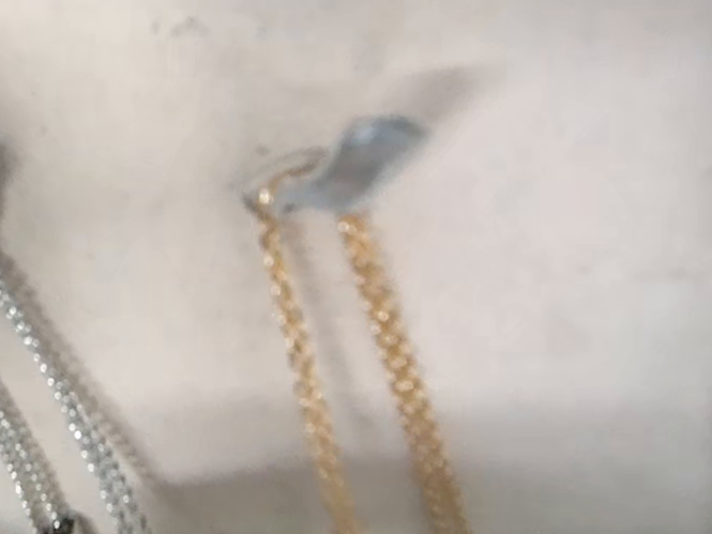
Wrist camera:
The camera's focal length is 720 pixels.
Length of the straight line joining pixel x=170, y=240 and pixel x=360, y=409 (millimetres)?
33 millimetres.
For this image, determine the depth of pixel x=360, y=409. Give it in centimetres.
9.9 centimetres.
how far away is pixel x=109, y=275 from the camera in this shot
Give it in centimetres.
8.3 centimetres.
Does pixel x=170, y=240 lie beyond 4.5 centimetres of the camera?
Yes.
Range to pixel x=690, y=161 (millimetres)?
83 millimetres.
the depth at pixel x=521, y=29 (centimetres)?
7.3 centimetres.
